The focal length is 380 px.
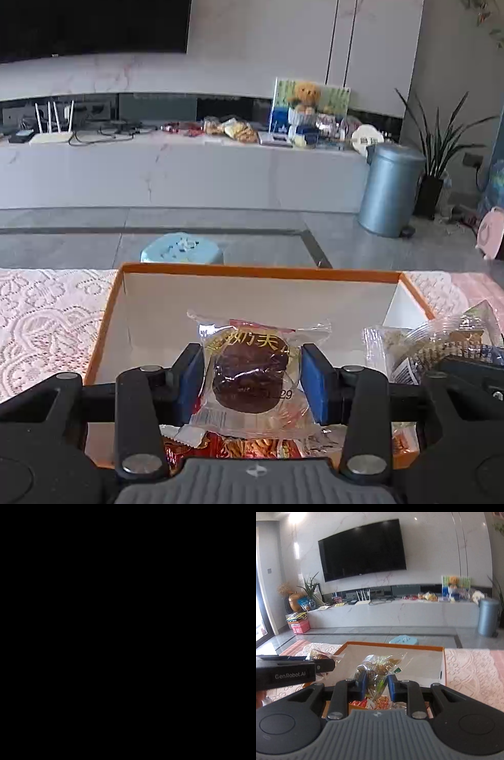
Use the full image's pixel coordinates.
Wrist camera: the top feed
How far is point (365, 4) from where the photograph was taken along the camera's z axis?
149.3 centimetres

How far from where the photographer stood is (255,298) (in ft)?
1.233

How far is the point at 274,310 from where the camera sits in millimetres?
385

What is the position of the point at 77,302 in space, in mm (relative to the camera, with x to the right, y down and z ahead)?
(-226, 64, 455)

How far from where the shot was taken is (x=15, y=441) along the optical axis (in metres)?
0.057

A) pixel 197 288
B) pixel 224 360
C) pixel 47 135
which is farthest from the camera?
pixel 47 135

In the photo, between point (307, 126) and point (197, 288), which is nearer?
point (197, 288)

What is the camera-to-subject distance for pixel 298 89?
168.4 cm

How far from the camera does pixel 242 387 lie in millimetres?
134

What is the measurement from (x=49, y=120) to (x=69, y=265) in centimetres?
80.8

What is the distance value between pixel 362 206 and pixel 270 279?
147.1cm

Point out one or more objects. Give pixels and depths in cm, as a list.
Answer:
- grey bin [390,190]: 155.9 cm
- dark round cake [252,374]: 13.6 cm
- orange-rimmed white box [254,274]: 36.2 cm
- light blue stool [182,248]: 110.9 cm

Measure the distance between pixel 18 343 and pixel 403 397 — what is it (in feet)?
1.407

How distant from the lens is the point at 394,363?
0.536 ft

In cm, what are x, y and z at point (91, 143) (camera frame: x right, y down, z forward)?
(-67.6, -46.1, 146.9)

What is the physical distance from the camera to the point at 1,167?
142.9 cm

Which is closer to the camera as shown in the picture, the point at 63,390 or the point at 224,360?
the point at 63,390

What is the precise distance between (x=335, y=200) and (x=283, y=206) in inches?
9.83
